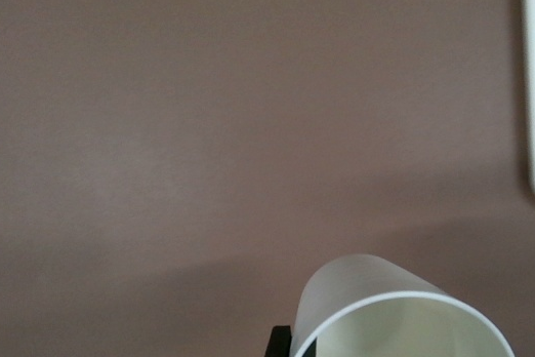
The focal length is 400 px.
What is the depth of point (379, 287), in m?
0.127
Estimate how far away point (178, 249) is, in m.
0.345
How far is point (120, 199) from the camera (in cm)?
33.9
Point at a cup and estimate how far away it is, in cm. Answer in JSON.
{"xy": [381, 324], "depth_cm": 20.0}
